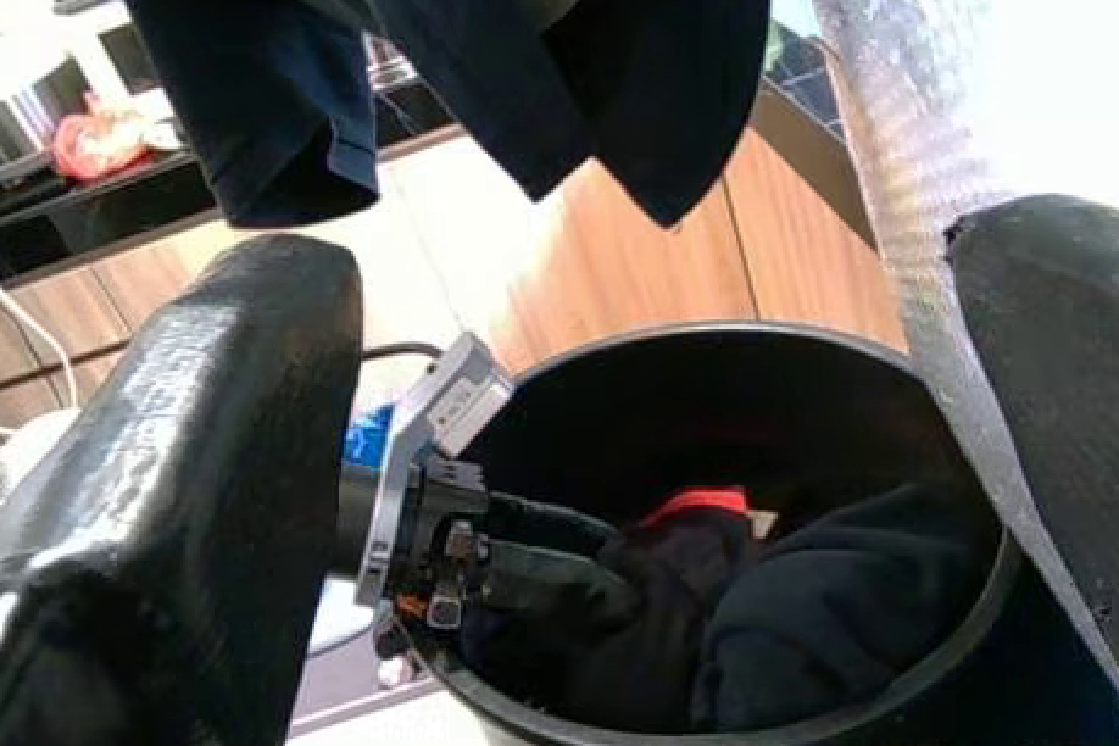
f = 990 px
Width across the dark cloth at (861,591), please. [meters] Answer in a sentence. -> The real-world width of the dark cloth at (861,591) is close to 0.068 meters.
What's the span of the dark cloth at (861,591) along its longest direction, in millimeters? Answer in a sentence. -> The estimate for the length of the dark cloth at (861,591) is 131 millimeters.
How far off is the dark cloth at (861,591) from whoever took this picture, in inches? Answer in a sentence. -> In this image, the depth of the dark cloth at (861,591) is roughly 14.6 inches.
